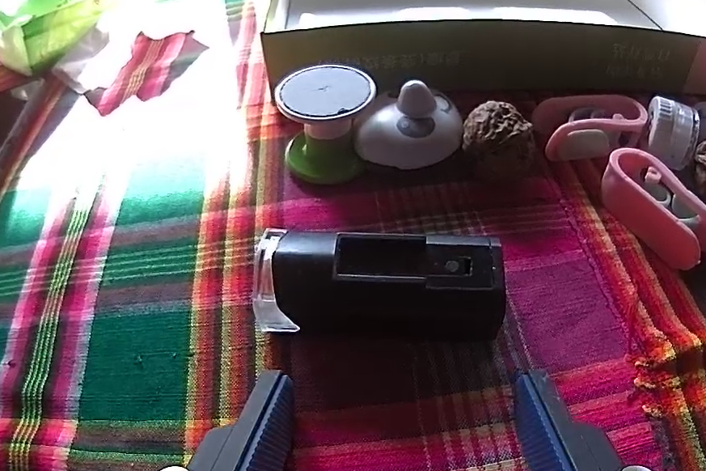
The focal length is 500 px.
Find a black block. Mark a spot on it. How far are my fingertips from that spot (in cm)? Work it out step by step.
Where the fingertips would meet: pixel (403, 384), depth: about 13.1 cm
Black block: pixel (382, 283), depth: about 12.2 cm
Forward = object depth - fingertip depth = 12.2 - 13.1 = -0.9 cm
Right of the fingertips: about -0.5 cm
Down from the fingertips: about -2.8 cm
Distance = sqrt(forward^2 + right^2 + down^2) = sqrt((-0.9)^2 + (-0.5)^2 + (-2.8)^2) = 3.0 cm
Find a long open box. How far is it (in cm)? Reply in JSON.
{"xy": [503, 53], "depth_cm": 19.4}
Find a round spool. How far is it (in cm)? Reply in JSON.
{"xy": [325, 121], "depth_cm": 15.1}
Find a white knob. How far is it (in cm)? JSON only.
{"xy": [410, 125], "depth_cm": 16.6}
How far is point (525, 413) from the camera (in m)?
0.11
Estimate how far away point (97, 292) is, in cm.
14.5
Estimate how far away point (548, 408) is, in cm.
9.7
